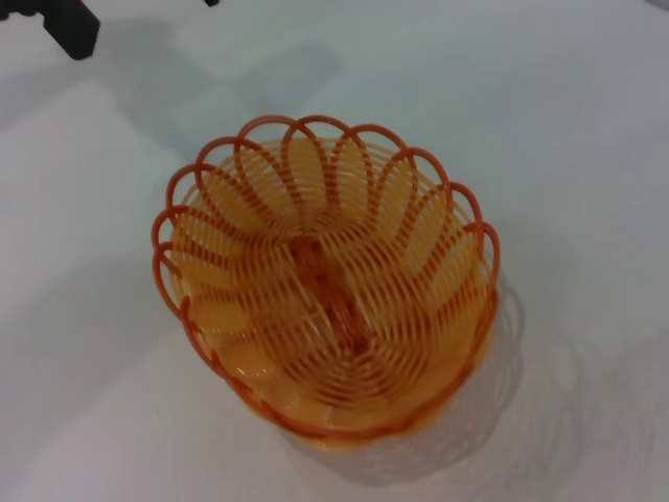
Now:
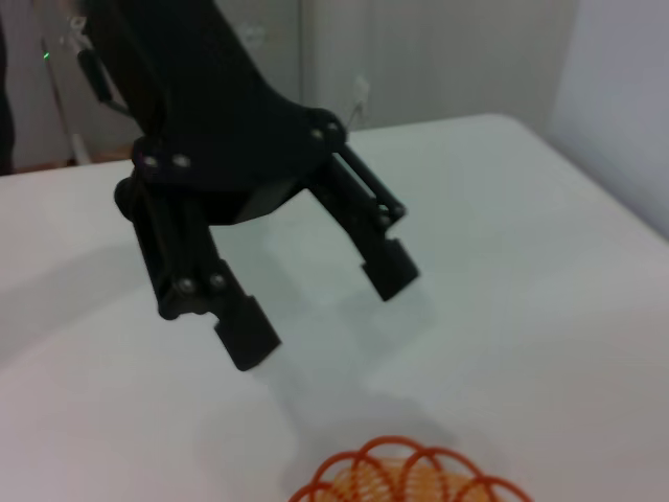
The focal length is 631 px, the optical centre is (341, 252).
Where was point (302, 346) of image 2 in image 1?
[195, 110]
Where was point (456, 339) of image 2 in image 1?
[340, 73]
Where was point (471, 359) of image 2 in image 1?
[356, 85]
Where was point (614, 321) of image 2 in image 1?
[487, 26]
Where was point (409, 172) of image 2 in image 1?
out of view
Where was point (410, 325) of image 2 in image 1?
[296, 72]
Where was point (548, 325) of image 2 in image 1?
[426, 43]
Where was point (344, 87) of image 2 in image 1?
out of view
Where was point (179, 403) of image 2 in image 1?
[84, 175]
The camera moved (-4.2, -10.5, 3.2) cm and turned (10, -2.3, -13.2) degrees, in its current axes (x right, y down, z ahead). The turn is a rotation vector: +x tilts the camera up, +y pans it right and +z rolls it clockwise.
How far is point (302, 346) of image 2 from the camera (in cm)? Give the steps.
Same point in image 1: (195, 110)
Lens distortion: small
Corrected for the turn = (195, 110) rotated by (-10, 2.3, 13.2) degrees = (247, 197)
Disparity in y = 197 - 346 = -149 px
Pixels from centre = 197 - 252 = -55 px
Depth = (focal length * move down - pixels from centre * move ahead) / disparity = (631 * (-10.5) - (-55) * 3.2) / (-149) = (-6625.5 - (-176)) / (-149) = -6449.5 / (-149) = 43.3 cm
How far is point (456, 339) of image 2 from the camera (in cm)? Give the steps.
Same point in image 1: (340, 73)
Lens distortion: small
Corrected for the turn = (340, 73) rotated by (-10, 2.3, 13.2) degrees = (392, 194)
Disparity in y = 194 - 339 = -145 px
Pixels from centre = 194 - 252 = -58 px
Depth = (focal length * move down - pixels from centre * move ahead) / disparity = (631 * (-10.5) - (-58) * 3.2) / (-145) = (-6625.5 - (-185.6)) / (-145) = -6439.9 / (-145) = 44.4 cm
